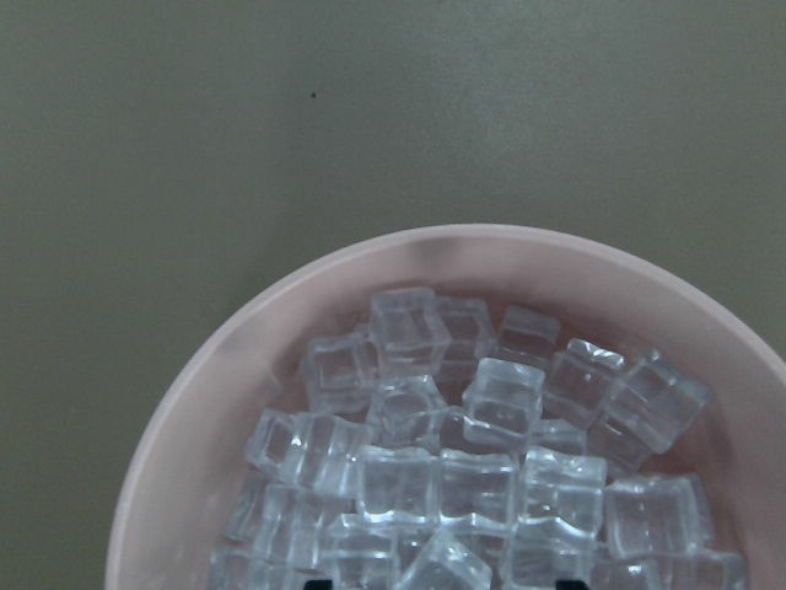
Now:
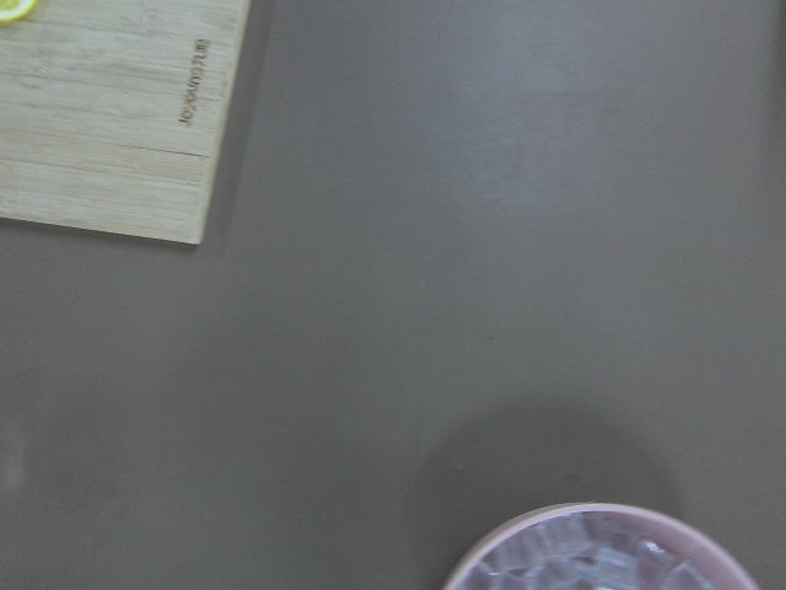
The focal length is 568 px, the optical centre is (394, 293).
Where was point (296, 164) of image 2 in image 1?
out of view
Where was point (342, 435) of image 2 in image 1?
[108, 274]
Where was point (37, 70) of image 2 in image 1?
out of view
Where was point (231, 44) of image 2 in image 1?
out of view
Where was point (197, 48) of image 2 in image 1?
out of view
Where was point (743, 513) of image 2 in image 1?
[753, 300]
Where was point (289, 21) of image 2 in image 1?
out of view
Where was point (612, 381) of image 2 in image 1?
[508, 127]
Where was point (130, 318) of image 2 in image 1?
out of view
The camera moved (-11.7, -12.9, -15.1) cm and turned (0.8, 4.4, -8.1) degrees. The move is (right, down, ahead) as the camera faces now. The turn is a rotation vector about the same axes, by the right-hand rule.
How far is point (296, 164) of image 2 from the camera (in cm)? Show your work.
Match in image 1: out of view, so can't triangulate
Estimated depth ≈ 44.0 cm
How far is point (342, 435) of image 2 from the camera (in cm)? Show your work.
Match in image 1: (108, 274)
Lens distortion: small
Without the rotation = (108, 274) rotated by (-0.8, -4.4, 8.1) degrees = (57, 236)
Shift in x = 57 − 342 = -285 px
Pixels from centre = 57 − 394 = -337 px
Depth = (focal length × move right − pixels from centre × move ahead) / shift = (568 × (-11.7) − (-337) × (-15.1)) / (-285) = (-6645.6 − 5088.7) / (-285) = -11734.3 / (-285) = 41.2 cm
